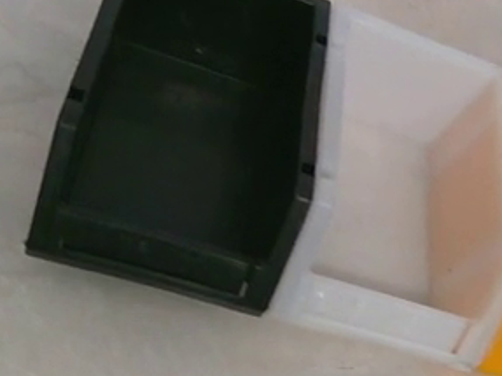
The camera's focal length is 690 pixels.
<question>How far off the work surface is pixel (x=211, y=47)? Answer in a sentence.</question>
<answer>It's 2.9 cm up.</answer>
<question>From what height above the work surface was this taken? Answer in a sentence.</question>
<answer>It's 32.8 cm up.</answer>
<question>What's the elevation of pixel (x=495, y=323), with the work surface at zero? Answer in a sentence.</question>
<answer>It's 5.2 cm up.</answer>
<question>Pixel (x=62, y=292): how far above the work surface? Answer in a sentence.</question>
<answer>Its height is 0.0 cm.</answer>
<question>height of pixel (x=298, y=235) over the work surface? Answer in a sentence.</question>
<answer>It's 6.7 cm up.</answer>
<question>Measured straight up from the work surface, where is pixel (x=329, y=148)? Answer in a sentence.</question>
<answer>It's 7.9 cm up.</answer>
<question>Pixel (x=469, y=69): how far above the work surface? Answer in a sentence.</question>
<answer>Its height is 7.1 cm.</answer>
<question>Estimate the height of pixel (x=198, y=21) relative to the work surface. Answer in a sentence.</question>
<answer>It's 4.5 cm up.</answer>
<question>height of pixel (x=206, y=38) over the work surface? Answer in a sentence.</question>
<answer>It's 3.4 cm up.</answer>
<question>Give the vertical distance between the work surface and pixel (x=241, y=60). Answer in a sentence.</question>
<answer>It's 2.6 cm up.</answer>
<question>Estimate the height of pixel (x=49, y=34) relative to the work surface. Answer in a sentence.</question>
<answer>It's 0.0 cm up.</answer>
